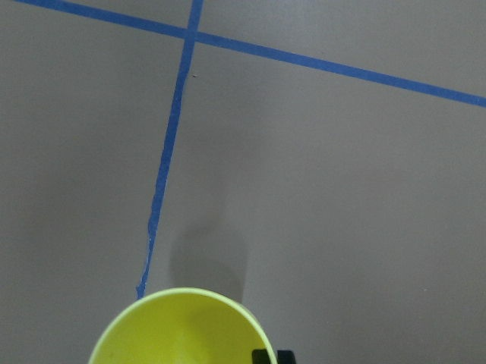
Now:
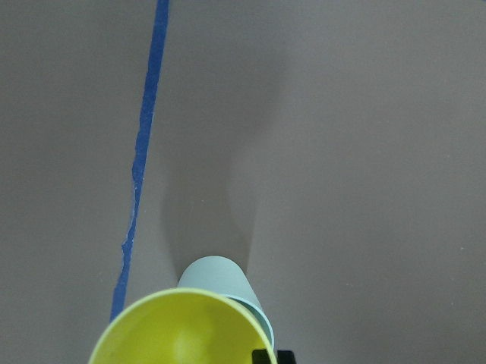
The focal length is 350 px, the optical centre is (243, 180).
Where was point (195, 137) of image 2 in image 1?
[199, 198]
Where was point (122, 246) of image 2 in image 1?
[136, 288]
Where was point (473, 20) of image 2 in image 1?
[414, 107]
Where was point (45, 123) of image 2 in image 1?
[82, 188]
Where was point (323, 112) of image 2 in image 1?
[300, 178]
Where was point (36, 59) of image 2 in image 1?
[79, 140]
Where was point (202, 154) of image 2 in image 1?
[204, 212]
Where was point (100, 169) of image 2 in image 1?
[123, 224]
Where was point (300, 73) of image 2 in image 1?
[281, 149]
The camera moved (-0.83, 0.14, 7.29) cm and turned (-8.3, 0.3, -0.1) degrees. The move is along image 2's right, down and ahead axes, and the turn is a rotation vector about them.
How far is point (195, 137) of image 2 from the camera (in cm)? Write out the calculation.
Match in image 1: (199, 198)
Lens distortion: small
Without the rotation = (199, 198) rotated by (8.3, -0.3, 0.1) degrees = (197, 147)
Parallax in y = 147 − 137 = 10 px
Pixels from centre = 147 − 180 = -33 px
Depth = (focal length × move down − pixels from centre × move ahead) / parallax = (350 × 0.14 − (-33) × 7.29) / 10 = (49 − (-240.57)) / 10 = 289.57 / 10 = 29.0 cm
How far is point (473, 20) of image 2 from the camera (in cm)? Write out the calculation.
Match in image 1: (414, 107)
Lens distortion: small
Without the rotation = (414, 107) rotated by (8.3, -0.3, 0.1) degrees = (419, 53)
Parallax in x = 419 − 473 = -54 px
Pixels from centre = 419 − 243 = 176 px
Depth = (focal length × move right − pixels from centre × move ahead) / parallax = (350 × (-0.83) − 176 × 7.29) / (-54) = (-290.5 − 1283.04) / (-54) = -1573.54 / (-54) = 29.1 cm
